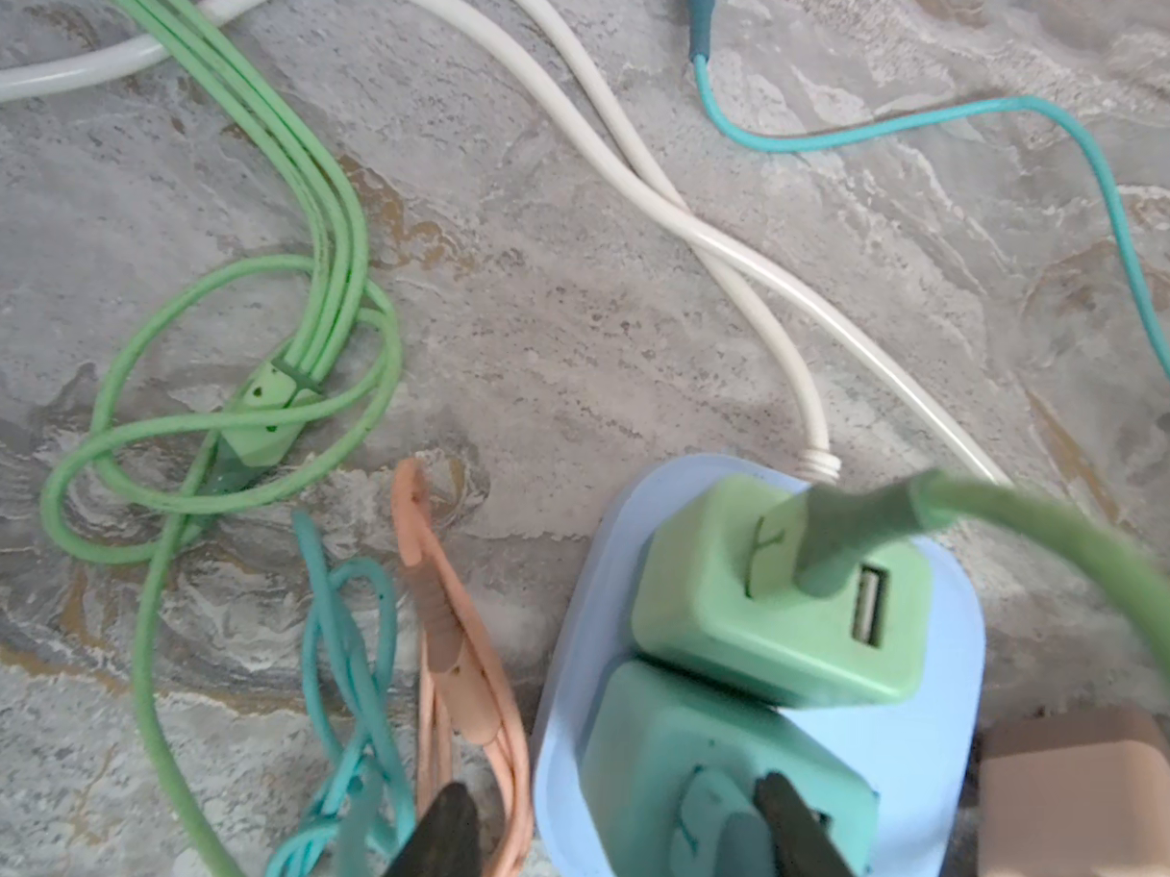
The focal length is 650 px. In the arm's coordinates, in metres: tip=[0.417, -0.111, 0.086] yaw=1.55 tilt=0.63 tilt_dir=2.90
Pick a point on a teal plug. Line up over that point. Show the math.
Teal plug: at (656, 742)
Going straight down, the gripper lands at: (598, 797)
Offset right in the picture: about 0.008 m
Offset up in the picture: about 0.009 m
Picture right, in the arm's axes = (cos(yaw), sin(yaw)) = (cos(1.55), sin(1.55)) = (0.021, 1.000)
Picture up, in the arm's axes = (-sin(yaw), cos(yaw)) = (-1.000, 0.021)
Move = offset right * picture right + offset up * picture up = 0.008 * (0.021, 1.000) + 0.009 * (-1.000, 0.021) = (-0.009, 0.008) m
Target = tip + move = (0.417, -0.111) + (-0.009, 0.008) = (0.408, -0.103) m
Distance to move = sqrt((-0.009)^2 + 0.008^2) = 0.012 m
Lined up already (within 0.02 m)? 0.012 < 0.02, so yes
